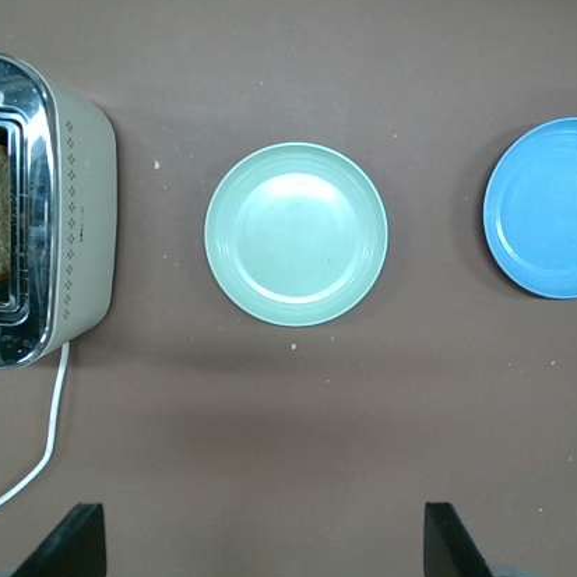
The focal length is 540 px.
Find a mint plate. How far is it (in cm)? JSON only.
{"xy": [298, 234], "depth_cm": 60.9}
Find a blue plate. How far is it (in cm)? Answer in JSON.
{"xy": [570, 207], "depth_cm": 61.2}
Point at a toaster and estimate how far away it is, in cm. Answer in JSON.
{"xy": [80, 220], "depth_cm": 48.2}
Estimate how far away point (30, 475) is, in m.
0.643
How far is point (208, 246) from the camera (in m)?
0.591
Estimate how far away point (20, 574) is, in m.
0.116
